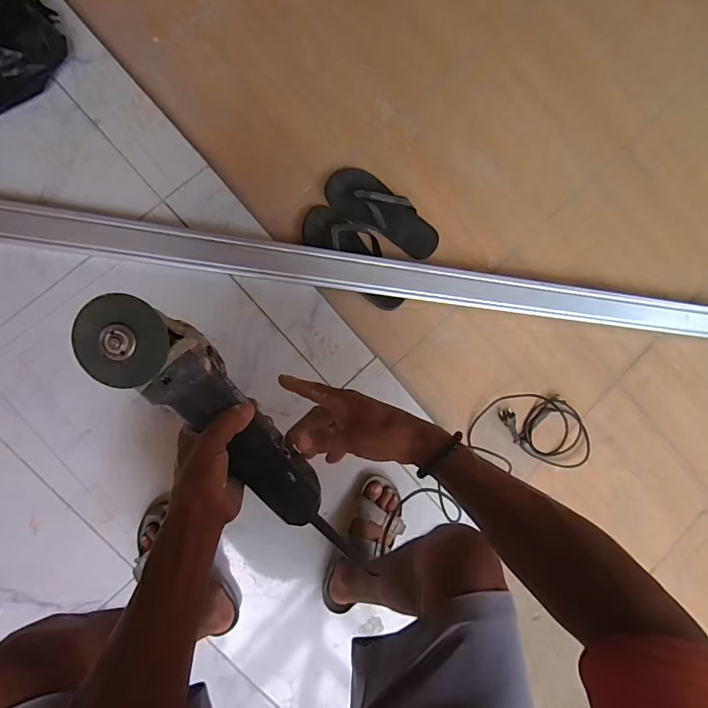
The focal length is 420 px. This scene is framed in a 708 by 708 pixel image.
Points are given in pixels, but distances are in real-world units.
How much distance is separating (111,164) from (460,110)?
70.2cm

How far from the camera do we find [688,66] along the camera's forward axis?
100.8 cm

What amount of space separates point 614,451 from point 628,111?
79.7 cm

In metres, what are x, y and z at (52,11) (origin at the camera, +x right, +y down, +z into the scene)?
(-0.513, -0.583, 0.714)

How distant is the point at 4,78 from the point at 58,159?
12.7 cm

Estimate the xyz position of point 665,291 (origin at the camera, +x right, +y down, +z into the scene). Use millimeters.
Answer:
(750, -151, 1008)

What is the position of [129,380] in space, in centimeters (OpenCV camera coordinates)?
(-19.6, 2.3, 36.7)

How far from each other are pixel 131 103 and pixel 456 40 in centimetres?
65.5

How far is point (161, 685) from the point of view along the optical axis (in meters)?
0.312

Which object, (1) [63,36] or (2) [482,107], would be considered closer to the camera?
(1) [63,36]

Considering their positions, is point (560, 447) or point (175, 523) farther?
point (560, 447)

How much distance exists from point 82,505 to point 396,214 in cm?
80.2

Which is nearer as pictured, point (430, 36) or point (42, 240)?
point (42, 240)

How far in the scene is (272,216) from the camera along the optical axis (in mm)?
832

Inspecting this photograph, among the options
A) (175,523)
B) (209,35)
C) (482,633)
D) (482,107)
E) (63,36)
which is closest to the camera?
(175,523)

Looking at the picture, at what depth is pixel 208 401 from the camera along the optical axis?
0.403m

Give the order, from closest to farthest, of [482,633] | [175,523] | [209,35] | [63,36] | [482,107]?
[175,523], [482,633], [63,36], [209,35], [482,107]

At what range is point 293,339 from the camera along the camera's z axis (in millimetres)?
827

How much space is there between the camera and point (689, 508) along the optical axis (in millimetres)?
982

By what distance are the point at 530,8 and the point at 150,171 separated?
854 millimetres

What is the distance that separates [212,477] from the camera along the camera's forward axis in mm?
373

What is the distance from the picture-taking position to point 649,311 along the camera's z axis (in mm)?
929

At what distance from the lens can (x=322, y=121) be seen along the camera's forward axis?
86.3 centimetres
